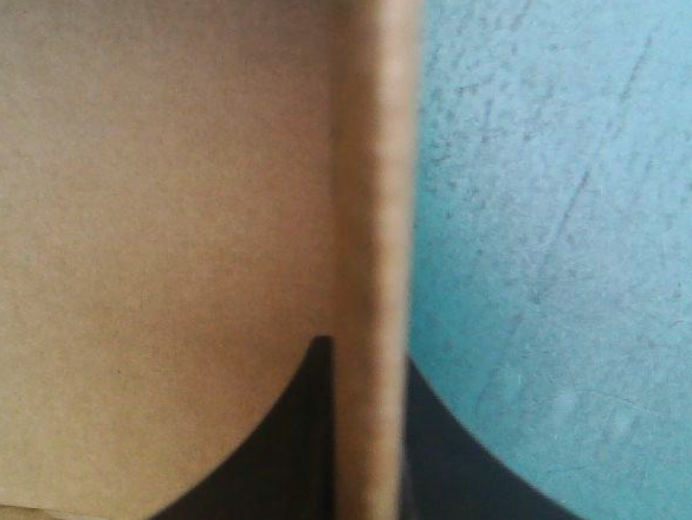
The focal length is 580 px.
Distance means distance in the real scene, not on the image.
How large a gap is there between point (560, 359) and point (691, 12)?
138 mm

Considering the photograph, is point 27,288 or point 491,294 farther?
point 491,294

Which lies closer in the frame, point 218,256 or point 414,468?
point 414,468

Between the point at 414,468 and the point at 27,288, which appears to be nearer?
the point at 414,468

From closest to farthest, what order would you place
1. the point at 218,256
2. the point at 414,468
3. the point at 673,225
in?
the point at 414,468
the point at 218,256
the point at 673,225

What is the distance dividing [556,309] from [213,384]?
0.13 m

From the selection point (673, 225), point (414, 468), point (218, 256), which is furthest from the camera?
point (673, 225)

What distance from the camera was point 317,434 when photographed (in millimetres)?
84

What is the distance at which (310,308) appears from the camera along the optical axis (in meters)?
0.16

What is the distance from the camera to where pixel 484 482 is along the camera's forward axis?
73 mm

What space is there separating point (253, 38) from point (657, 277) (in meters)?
0.17

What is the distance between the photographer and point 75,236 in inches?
6.04

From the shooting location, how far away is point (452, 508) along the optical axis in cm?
6.6

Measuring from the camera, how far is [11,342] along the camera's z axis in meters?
0.17

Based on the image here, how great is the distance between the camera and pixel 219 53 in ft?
0.45

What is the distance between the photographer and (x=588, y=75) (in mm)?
220

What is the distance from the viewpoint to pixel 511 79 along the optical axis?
8.82 inches

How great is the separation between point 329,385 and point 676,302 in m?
0.17

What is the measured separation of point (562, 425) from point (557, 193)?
0.285 ft

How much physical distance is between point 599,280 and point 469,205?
0.06 metres

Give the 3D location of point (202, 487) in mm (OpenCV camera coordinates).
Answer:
(-16, 26, 68)

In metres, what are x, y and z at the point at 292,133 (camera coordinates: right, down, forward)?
(-0.013, -0.031, 0.143)

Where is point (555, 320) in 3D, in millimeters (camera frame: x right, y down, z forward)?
(79, 23, 223)
